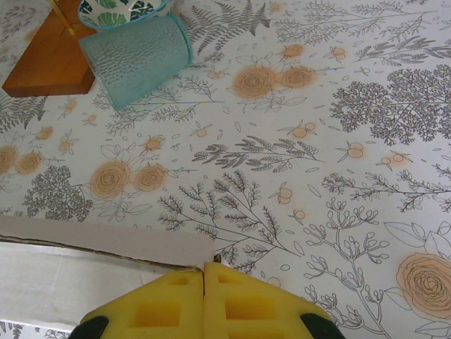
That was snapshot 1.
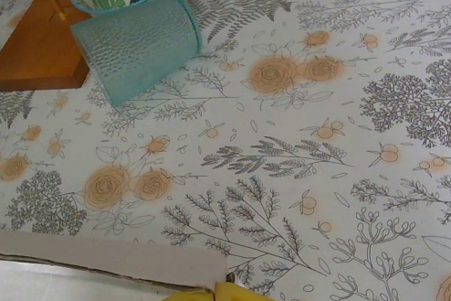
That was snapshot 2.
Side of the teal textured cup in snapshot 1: left.
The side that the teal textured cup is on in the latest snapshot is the left.
